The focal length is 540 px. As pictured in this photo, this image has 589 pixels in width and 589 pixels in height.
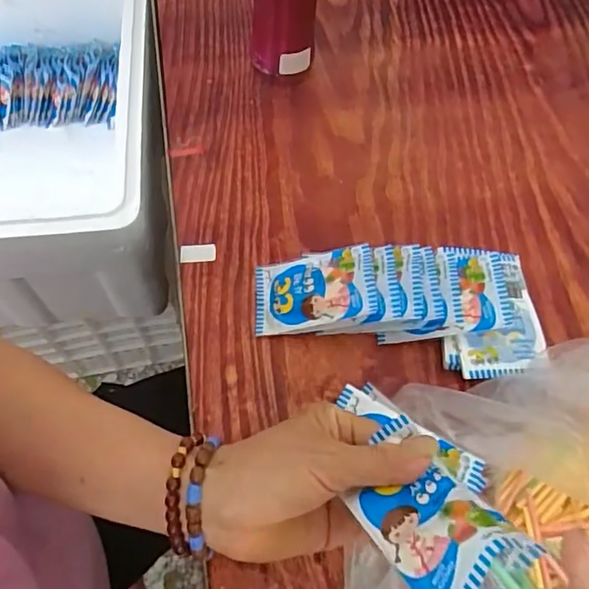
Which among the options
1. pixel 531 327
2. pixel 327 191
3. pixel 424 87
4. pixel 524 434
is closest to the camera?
pixel 524 434

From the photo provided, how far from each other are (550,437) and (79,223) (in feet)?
1.329

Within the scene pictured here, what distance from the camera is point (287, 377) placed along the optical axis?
1.470 ft

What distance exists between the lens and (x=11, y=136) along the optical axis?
30.29 inches

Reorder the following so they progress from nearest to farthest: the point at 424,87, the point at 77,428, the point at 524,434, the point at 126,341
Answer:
the point at 77,428 < the point at 524,434 < the point at 424,87 < the point at 126,341

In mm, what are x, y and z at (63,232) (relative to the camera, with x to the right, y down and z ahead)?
(-212, -58, 473)

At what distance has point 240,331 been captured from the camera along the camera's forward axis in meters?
0.462

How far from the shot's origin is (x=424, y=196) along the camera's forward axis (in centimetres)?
53.1

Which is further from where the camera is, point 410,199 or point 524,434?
point 410,199

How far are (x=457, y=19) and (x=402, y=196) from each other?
0.910 ft

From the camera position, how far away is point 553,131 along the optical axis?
1.881 ft

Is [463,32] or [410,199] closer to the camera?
[410,199]

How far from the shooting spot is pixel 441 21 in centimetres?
63.2

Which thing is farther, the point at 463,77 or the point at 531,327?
the point at 463,77

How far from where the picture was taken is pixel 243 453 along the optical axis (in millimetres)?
305

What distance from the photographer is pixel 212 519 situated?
0.295 metres

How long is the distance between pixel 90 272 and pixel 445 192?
1.205ft

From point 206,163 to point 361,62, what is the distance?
22.9cm

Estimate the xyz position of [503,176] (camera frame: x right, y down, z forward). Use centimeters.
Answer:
(20.7, -12.1, 54.5)

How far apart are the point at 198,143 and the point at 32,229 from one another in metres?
0.186

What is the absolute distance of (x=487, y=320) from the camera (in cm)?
43.3

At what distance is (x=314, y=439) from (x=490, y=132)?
412mm

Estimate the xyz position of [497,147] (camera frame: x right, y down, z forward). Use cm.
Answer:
(20.9, -15.5, 56.1)
